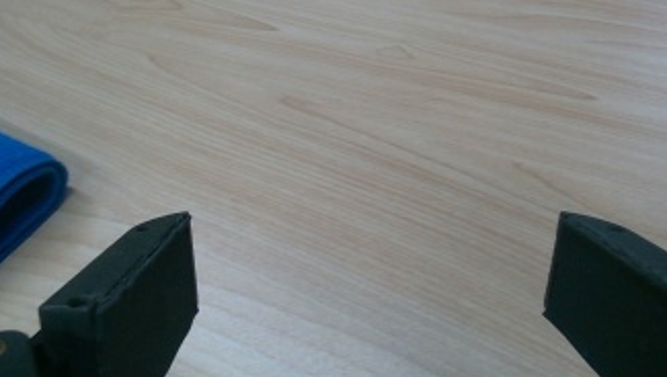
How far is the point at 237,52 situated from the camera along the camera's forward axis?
25.9 centimetres

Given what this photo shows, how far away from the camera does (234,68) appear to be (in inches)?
9.79

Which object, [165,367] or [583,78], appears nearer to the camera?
[165,367]

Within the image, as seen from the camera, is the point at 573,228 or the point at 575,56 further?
the point at 575,56

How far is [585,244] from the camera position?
83mm

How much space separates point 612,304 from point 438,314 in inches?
3.23

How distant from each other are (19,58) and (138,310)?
270mm

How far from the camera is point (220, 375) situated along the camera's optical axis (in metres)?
0.146

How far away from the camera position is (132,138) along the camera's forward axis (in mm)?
219

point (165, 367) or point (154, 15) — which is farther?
point (154, 15)

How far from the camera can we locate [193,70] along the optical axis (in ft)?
0.821

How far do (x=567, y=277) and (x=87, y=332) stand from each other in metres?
0.086

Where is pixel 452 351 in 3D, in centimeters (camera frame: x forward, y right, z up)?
(14.6, 4.0, -5.4)

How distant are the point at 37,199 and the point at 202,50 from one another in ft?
0.403

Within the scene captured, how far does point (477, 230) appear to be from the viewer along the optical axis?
6.88 inches

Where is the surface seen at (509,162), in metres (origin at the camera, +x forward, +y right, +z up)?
(0.195, 0.077, 0.011)

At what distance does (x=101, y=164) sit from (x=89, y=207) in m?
0.025

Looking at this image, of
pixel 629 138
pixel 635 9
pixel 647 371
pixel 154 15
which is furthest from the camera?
pixel 154 15

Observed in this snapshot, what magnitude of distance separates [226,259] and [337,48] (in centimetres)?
14.1

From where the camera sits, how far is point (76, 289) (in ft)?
0.218

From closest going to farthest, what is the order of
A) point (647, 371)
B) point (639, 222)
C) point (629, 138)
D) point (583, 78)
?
point (647, 371) < point (639, 222) < point (629, 138) < point (583, 78)

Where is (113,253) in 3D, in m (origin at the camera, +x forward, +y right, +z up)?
(0.078, -0.039, -0.011)

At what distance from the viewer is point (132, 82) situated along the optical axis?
0.810 ft
